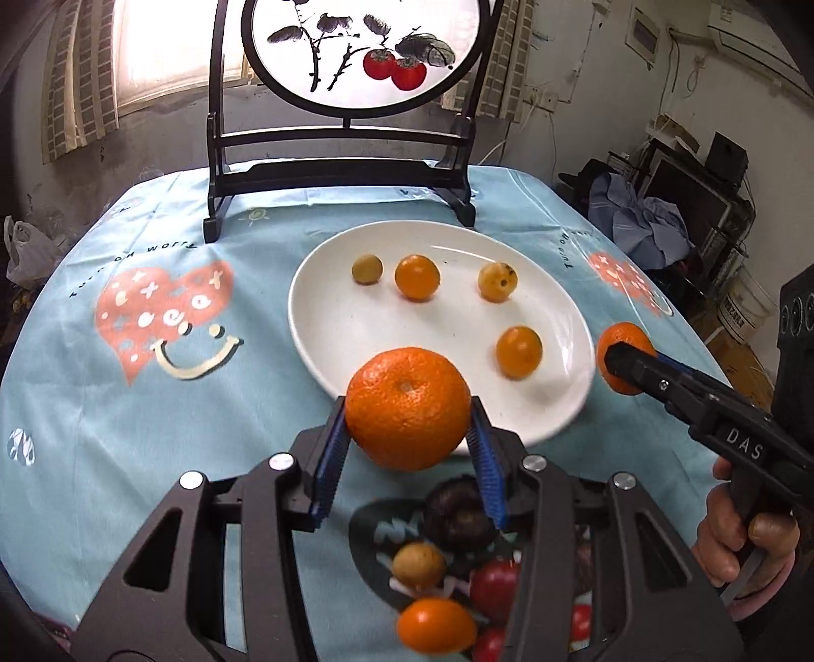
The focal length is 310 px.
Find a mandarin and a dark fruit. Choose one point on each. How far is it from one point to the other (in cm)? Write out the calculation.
Mandarin: pixel (408, 401), depth ~ 10.0 cm
Dark fruit: pixel (456, 522), depth ~ 14.2 cm
Difference in the image plane ~ 8.6 cm
Depth difference = 14.2 - 10.0 = 4.2 cm
Straight-line distance = sqrt(difference in the image plane**2 + depth difference**2) = sqrt(8.6**2 + 4.2**2) = 9.6 cm
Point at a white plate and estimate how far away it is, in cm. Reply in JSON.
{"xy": [340, 323], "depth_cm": 24.4}
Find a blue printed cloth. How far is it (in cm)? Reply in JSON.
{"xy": [219, 421], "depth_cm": 17.1}
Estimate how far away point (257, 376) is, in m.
0.201
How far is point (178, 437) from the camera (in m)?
0.154
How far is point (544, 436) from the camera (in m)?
0.167
